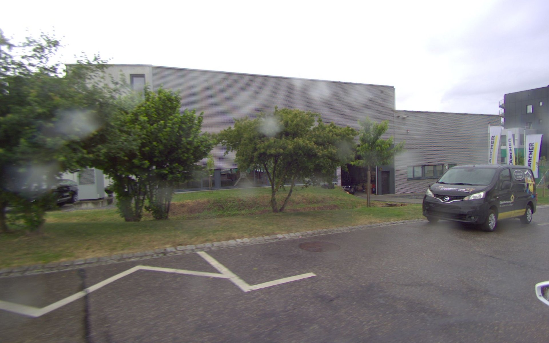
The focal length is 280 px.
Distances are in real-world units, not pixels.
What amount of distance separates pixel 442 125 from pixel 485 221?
81.0ft

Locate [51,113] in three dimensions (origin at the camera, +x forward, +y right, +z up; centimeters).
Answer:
(485, -389, 99)

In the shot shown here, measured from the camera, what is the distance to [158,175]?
8071 millimetres

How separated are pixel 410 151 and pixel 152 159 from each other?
25.6 m

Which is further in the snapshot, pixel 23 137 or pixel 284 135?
pixel 284 135

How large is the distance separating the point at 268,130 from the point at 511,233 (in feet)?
22.1

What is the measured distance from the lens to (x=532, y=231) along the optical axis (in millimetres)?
7324

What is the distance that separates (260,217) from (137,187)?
3.84 meters

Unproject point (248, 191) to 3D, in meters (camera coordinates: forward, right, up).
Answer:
(16.16, -1.59, -1.02)

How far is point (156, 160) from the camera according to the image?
8.03m

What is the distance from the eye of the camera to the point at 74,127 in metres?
4.53

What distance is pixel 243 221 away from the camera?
761 cm

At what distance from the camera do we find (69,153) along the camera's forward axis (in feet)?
15.9

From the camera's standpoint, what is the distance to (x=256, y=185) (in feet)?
65.5

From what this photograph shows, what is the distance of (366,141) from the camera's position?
1110 cm

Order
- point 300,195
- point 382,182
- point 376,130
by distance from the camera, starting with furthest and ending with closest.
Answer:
point 382,182, point 300,195, point 376,130

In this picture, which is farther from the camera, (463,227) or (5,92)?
(463,227)

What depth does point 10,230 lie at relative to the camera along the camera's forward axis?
5.98 meters

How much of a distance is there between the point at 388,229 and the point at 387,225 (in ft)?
2.61

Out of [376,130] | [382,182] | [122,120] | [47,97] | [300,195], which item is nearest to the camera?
[47,97]

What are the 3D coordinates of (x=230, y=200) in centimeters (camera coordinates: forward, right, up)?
(1509, -248, -138)

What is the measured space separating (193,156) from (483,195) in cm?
815

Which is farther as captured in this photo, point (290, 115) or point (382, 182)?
point (382, 182)
